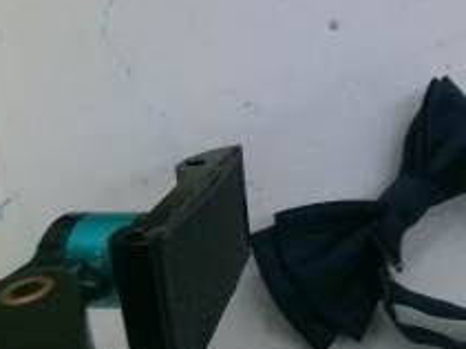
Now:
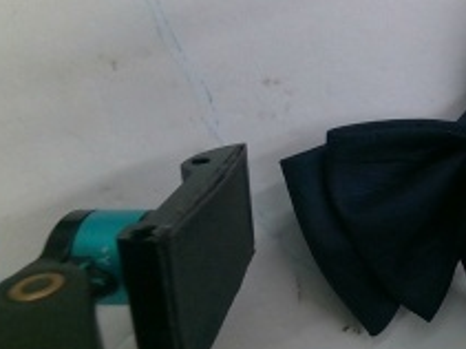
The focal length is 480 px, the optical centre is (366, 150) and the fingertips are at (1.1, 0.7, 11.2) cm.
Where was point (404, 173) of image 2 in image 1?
[332, 238]
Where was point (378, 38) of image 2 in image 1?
[322, 146]
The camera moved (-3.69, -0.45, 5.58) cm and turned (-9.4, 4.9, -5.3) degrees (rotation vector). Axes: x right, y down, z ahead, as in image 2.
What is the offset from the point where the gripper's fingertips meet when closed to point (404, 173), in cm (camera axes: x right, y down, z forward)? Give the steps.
Match in image 1: (332, 238)
Lens distortion: small
Without the rotation = (332, 238) rotated by (9.4, -4.9, 5.3) degrees = (287, 153)
Parallax in x = 287 − 404 = -117 px
Pixels from centre = 287 − 366 = -79 px
Depth = (focal length × move right − pixels from centre × move ahead) ÷ parallax = (480 × (-3.69) − (-79) × 5.58) ÷ (-117) = (-1771.2 − (-440.82)) ÷ (-117) = -1330.38 ÷ (-117) = 11.4 cm
Right of the camera = (x − centre x) × depth ÷ focal length = (404 − 366) × 11.4 ÷ 480 = 0.9 cm
Down from the camera = (y − centre y) × depth ÷ focal length = (173 − 150) × 11.4 ÷ 480 = 0.5 cm
Offset = (right, down, depth) − fingertips = (0.9, 0.5, 11.4) − (1.1, 0.7, 11.2) = (-0.2, -0.2, 0.2) cm
Between the fingers? yes
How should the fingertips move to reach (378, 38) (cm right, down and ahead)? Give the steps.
Match in image 1: (322, 146)
Lens distortion: small
Without the rotation = (322, 146) rotated by (9.4, -4.9, 5.3) degrees = (283, 60)
Parallax in x = 283 − 378 = -95 px
Pixels from centre = 283 − 366 = -83 px
Depth = (focal length × move right − pixels from centre × move ahead) ÷ parallax = (480 × (-3.69) − (-83) × 5.58) ÷ (-95) = (-1771.2 − (-463.14)) ÷ (-95) = -1308.06 ÷ (-95) = 13.8 cm
Right of the camera = (x − centre x) × depth ÷ focal length = (378 − 366) × 13.8 ÷ 480 = 0.3 cm
Down from the camera = (y − centre y) × depth ÷ focal length = (38 − 150) × 13.8 ÷ 480 = -3.2 cm
Offset = (right, down, depth) − fingertips = (0.3, -3.2, 13.8) − (1.1, 0.7, 11.2) = (-0.8, -3.9, 2.6) cm
Between the fingers? no
